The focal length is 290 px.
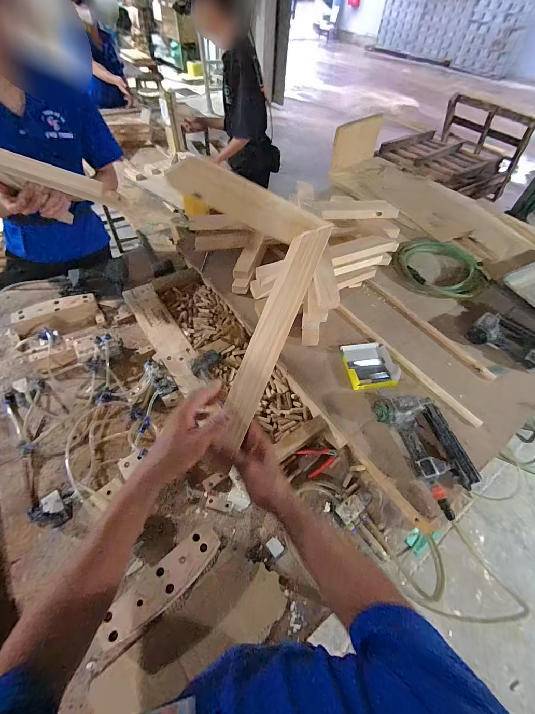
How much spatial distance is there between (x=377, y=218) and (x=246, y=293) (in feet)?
1.650

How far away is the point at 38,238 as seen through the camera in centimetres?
108.2

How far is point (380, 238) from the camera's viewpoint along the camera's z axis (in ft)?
3.001

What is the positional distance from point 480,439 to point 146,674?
2.855 ft

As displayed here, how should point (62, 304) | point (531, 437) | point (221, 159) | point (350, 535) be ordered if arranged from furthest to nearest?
point (531, 437)
point (221, 159)
point (62, 304)
point (350, 535)

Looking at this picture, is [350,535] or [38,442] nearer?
[350,535]

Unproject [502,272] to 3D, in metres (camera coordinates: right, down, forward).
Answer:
(0.839, -0.303, 1.047)

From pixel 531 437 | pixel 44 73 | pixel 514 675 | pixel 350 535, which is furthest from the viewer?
pixel 531 437

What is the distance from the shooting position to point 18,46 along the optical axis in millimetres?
721

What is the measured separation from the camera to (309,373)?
81.3cm

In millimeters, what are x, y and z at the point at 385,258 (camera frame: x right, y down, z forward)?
(453, -377, 1119)

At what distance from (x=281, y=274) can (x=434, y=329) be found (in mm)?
706

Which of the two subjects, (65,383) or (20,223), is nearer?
(65,383)

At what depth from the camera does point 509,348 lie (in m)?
0.861

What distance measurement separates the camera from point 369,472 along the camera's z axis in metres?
0.791

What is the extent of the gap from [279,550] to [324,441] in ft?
0.954

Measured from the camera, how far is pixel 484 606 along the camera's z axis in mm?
1266

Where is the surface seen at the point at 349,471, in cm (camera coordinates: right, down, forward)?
(22.2, 30.9, 79.1)

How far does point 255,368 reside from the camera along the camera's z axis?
46.7 cm

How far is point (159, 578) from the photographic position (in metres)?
0.594

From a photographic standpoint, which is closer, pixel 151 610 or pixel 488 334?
pixel 151 610

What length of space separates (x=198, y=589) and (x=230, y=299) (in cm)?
82.1

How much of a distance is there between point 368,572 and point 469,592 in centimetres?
109.9
